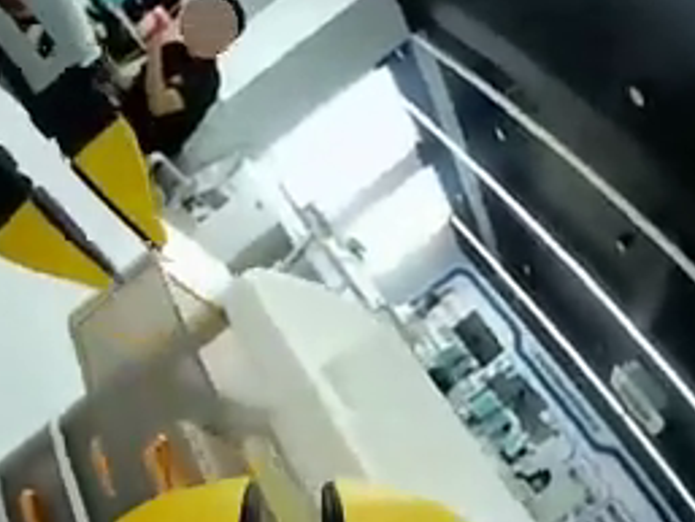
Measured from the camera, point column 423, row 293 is 561 cm away.
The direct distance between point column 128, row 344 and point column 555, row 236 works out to 489 cm.
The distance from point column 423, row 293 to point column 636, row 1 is 378 cm.
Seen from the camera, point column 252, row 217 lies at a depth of 337 cm.
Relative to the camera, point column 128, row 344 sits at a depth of 23 cm.
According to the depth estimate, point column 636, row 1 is 218 cm from the camera.
